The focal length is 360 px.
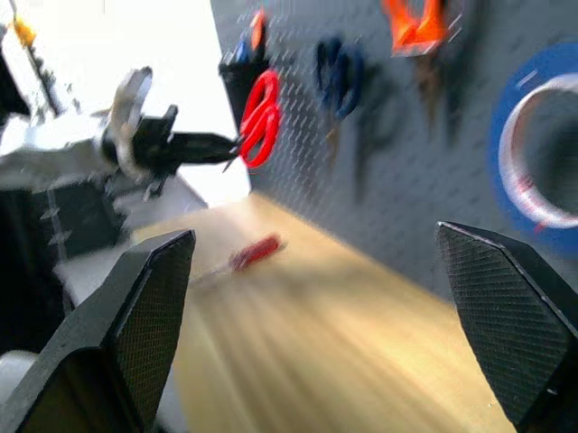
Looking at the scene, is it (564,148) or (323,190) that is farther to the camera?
(323,190)

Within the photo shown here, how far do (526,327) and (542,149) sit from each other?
224 mm

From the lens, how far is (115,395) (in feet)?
0.204

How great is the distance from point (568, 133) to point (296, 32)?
0.342 metres

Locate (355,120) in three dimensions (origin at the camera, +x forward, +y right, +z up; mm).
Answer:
(412, 83, 111)

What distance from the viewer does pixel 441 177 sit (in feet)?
1.082

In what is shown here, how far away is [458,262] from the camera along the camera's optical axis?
0.092 m

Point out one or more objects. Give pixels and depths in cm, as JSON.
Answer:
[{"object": "small red-handled screwdriver", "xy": [254, 253], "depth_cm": 56.9}]

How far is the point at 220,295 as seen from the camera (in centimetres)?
50.0

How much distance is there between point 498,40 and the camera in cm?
24.1

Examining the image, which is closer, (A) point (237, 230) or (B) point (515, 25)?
(B) point (515, 25)

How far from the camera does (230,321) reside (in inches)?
17.43

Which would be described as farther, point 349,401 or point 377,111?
point 377,111

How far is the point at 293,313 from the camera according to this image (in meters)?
0.429

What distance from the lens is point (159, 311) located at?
0.075 meters

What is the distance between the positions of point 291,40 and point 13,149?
36.1 centimetres

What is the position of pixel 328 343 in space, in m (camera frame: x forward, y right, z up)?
(0.372, 0.046, -0.134)

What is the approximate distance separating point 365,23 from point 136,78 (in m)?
0.230
